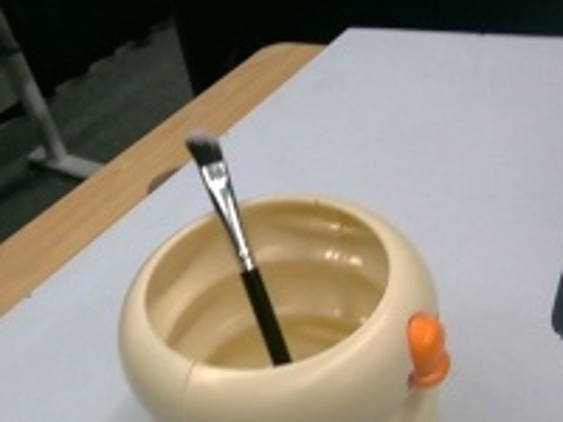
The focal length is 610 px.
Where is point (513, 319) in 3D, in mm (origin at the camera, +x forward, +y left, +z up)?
(293, -108, -51)

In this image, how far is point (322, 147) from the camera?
0.447 metres

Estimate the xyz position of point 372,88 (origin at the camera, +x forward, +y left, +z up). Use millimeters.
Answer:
(503, -72, 98)

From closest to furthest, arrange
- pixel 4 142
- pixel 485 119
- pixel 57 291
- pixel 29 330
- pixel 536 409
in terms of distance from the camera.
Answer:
pixel 536 409 < pixel 29 330 < pixel 57 291 < pixel 485 119 < pixel 4 142

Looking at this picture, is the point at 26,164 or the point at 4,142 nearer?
the point at 26,164

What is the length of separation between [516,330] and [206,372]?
177 millimetres

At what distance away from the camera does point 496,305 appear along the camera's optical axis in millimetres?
302

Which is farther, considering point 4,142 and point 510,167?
point 4,142

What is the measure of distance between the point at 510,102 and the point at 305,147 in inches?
5.81

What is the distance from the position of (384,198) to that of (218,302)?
17.5 centimetres

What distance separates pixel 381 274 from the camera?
0.702 feet

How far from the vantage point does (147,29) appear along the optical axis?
2618 millimetres

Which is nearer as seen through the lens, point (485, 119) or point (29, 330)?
point (29, 330)

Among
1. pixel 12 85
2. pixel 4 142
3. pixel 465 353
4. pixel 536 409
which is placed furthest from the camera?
pixel 4 142

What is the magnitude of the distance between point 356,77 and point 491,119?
0.429 ft

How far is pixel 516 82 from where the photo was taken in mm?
470

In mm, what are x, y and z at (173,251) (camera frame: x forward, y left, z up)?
(218, 39, -15)

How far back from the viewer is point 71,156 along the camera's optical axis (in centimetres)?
188.1

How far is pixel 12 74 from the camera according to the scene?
1629mm

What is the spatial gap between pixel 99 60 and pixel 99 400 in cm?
234.9

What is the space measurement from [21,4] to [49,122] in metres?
0.639

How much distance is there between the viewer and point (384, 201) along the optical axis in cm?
38.4

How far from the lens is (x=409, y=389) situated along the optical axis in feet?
0.578
